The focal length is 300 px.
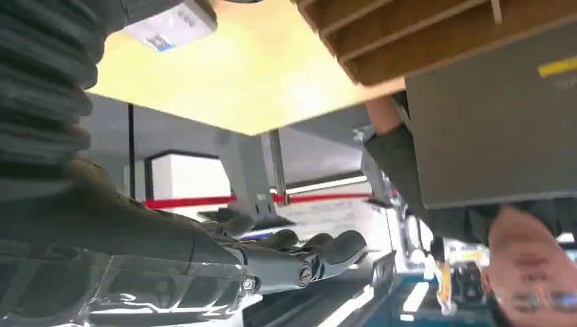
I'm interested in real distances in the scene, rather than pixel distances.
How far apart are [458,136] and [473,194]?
6.6cm

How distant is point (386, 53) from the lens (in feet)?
0.741

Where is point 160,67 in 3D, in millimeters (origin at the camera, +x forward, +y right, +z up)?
(403, -177, 136)

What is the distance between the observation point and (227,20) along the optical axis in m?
0.333

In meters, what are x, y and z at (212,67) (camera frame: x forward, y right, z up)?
(0.424, -0.110, 0.142)

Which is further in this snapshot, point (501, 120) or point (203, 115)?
point (203, 115)

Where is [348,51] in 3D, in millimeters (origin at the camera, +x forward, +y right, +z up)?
(218, 44, 85)

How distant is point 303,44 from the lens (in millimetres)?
405

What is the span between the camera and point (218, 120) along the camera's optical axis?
0.673 metres

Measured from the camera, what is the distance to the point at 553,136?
286 mm

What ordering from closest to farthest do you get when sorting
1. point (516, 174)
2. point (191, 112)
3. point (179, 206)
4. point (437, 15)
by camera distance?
1. point (437, 15)
2. point (516, 174)
3. point (191, 112)
4. point (179, 206)

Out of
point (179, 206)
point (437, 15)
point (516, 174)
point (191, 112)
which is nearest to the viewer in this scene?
point (437, 15)

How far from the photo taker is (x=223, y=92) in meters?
0.517

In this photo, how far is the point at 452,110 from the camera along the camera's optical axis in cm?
33.8

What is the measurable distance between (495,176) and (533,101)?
8.7 centimetres

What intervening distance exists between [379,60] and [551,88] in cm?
20.8

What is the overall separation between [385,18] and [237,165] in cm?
145.3

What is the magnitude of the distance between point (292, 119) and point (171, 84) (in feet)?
1.139

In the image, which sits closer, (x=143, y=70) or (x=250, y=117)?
(x=143, y=70)

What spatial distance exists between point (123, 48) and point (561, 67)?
0.481 meters

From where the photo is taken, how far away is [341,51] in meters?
0.222

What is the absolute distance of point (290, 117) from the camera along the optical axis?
72.6cm

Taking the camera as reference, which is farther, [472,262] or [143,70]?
[472,262]
